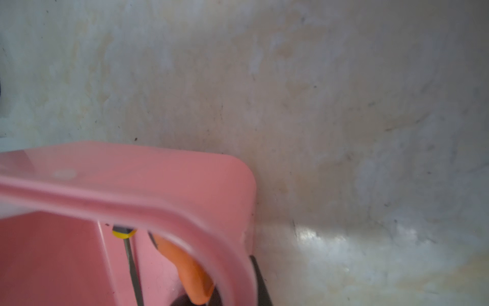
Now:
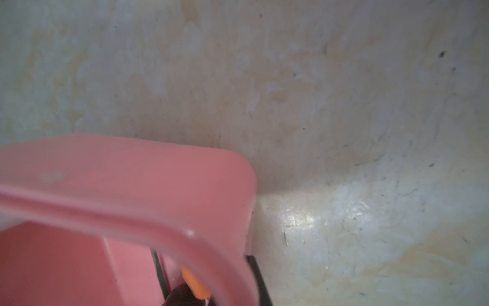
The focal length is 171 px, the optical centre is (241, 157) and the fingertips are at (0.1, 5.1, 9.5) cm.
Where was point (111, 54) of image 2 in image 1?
[128, 33]
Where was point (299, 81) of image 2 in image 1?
[308, 26]
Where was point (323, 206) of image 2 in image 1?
[341, 186]
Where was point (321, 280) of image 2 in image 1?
[339, 285]
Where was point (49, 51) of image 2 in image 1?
[85, 39]
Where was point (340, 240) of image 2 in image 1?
[365, 233]
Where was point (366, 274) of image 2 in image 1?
[405, 285]
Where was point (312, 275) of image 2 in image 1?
[328, 277]
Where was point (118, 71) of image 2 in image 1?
[134, 48]
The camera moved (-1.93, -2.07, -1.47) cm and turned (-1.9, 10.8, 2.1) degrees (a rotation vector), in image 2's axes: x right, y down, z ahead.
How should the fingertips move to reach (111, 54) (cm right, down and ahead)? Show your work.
Same point in image 1: (128, 33)
Lens distortion: small
Corrected for the turn = (128, 33) rotated by (1.9, -10.8, -2.1) degrees = (64, 7)
Parallax in x = 64 - 111 = -47 px
Pixels from centre = 64 - 241 = -177 px
Depth = (focal length × move right - pixels from centre × move ahead) / parallax = (171 × (-1.93) - (-177) × (-1.47)) / (-47) = (-330.03 - 260.19) / (-47) = -590.22 / (-47) = 12.6 cm
Right of the camera ≈ -9.6 cm
Down from the camera ≈ -7.1 cm
From the fingertips = (right, down, depth) - fingertips = (-9.6, -7.1, 12.6) - (0.1, 5.1, 9.5) = (-9.7, -12.2, 3.1) cm
Would the fingertips close on that exact spot? no
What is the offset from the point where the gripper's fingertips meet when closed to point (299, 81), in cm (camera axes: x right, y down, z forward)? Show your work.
Same point in image 1: (308, 26)
Lens distortion: small
Corrected for the turn = (308, 26) rotated by (1.9, -10.8, -2.1) degrees = (270, 22)
Parallax in y = 22 - 81 = -59 px
Pixels from centre = 22 - 157 = -135 px
Depth = (focal length × move down - pixels from centre × move ahead) / parallax = (171 × (-2.07) - (-135) × (-1.47)) / (-59) = (-353.97 - 198.45) / (-59) = -552.42 / (-59) = 9.4 cm
Right of the camera ≈ 3.2 cm
Down from the camera ≈ -3.9 cm
From the fingertips = (right, down, depth) - fingertips = (3.2, -3.9, 9.4) - (0.1, 5.1, 9.5) = (3.1, -9.0, -0.1) cm
Would the fingertips close on that exact spot? no
